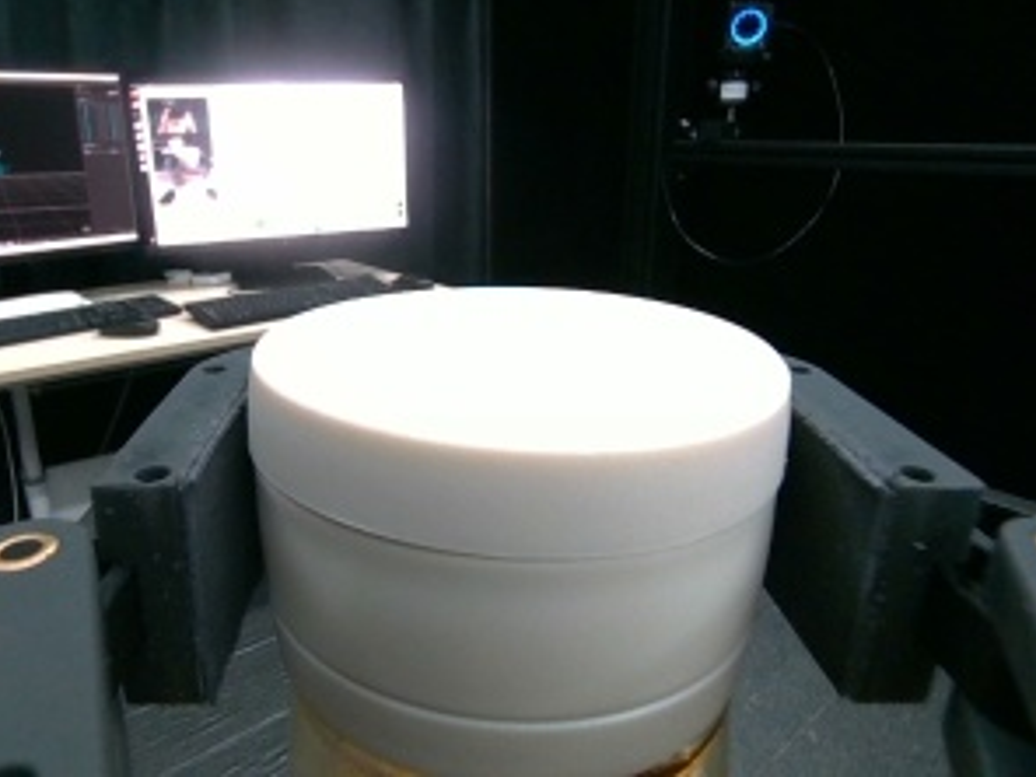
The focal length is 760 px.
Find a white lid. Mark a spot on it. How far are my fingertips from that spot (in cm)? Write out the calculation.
Where the fingertips would meet: at (488, 408), depth ~ 11.4 cm
White lid: at (519, 397), depth ~ 6.7 cm
Ahead = object depth - fingertip depth = 6.7 - 11.4 = -4.7 cm
Right of the fingertips ~ -0.1 cm
Down from the fingertips ~ -0.4 cm
Distance = sqrt(ahead**2 + right**2 + down**2) = sqrt((-4.7)**2 + (-0.1)**2 + (-0.4)**2) = 4.7 cm
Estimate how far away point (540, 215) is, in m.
1.291
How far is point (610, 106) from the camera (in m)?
1.287
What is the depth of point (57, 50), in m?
1.590
